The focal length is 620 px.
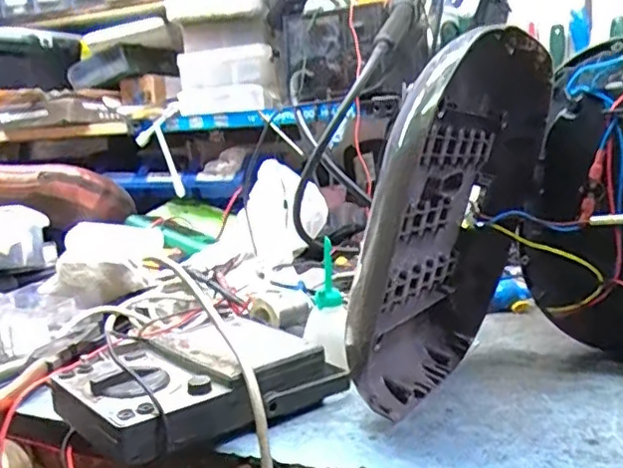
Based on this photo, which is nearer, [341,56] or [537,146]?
[537,146]

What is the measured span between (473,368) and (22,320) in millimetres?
451

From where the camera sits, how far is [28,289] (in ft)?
2.31

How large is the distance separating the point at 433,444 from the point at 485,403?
0.270ft

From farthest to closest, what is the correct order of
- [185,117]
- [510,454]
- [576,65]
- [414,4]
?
[185,117] > [414,4] > [576,65] > [510,454]

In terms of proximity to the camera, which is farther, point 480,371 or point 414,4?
point 414,4

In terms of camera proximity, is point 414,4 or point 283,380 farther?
point 414,4

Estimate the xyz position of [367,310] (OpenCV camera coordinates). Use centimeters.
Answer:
(3.5, 4.7, 38.0)

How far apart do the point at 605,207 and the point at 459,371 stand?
7.22 inches

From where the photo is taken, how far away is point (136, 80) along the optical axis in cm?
114.3

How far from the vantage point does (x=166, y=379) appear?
1.403 feet

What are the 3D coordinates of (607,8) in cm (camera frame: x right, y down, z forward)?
(48.3, -36.8, 100.4)

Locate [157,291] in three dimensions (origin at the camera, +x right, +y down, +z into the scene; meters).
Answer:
(-0.176, 0.065, 0.704)

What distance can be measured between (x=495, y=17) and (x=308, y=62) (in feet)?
1.12

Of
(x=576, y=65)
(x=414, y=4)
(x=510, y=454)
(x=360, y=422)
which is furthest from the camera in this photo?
(x=414, y=4)

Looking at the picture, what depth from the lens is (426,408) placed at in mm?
456

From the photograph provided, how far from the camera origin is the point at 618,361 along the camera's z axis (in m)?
0.53

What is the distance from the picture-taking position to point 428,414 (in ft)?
1.47

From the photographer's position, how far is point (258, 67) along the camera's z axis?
95.9 cm

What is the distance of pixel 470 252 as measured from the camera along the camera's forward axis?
564 mm

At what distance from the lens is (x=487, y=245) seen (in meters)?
0.56

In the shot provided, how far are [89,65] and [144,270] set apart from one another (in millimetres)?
524

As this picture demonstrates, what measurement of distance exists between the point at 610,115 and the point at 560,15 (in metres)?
0.59
